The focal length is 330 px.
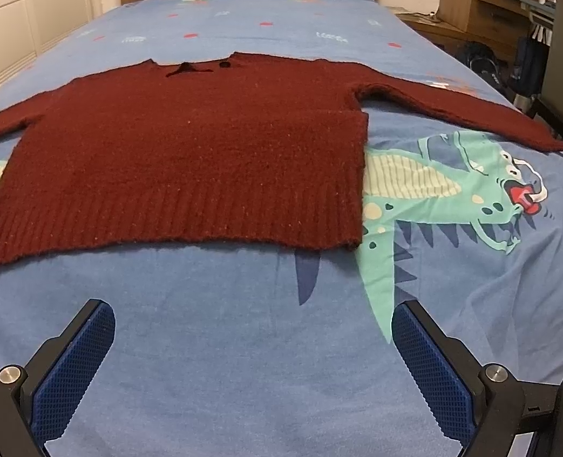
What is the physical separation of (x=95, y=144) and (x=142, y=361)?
0.945 feet

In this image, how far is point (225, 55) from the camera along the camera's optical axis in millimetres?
648

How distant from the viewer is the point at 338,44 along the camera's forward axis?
748 mm

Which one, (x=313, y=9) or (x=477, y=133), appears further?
(x=313, y=9)

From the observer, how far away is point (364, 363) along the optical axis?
22.1 cm

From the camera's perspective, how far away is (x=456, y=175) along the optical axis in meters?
0.377

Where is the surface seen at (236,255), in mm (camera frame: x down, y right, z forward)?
(23, -38, 277)

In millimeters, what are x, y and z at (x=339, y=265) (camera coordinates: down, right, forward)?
(31, 49, 278)

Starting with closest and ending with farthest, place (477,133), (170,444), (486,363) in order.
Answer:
(170,444)
(486,363)
(477,133)

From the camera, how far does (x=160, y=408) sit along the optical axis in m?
0.189

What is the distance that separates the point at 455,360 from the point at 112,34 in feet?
3.997

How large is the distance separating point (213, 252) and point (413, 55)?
2.589 feet

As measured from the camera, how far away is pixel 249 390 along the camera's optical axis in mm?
205

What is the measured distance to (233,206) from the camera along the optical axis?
0.994ft

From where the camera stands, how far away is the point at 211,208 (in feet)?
0.983

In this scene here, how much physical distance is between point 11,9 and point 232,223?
170.0cm

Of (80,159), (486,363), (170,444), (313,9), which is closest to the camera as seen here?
(170,444)

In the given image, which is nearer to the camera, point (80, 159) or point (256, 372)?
point (256, 372)

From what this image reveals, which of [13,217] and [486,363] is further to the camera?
[13,217]

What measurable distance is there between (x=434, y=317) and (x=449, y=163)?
23.3 centimetres

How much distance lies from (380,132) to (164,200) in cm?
30.0

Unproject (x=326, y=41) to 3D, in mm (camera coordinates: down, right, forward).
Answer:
(-477, 124, 761)

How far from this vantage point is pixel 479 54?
4.680 feet
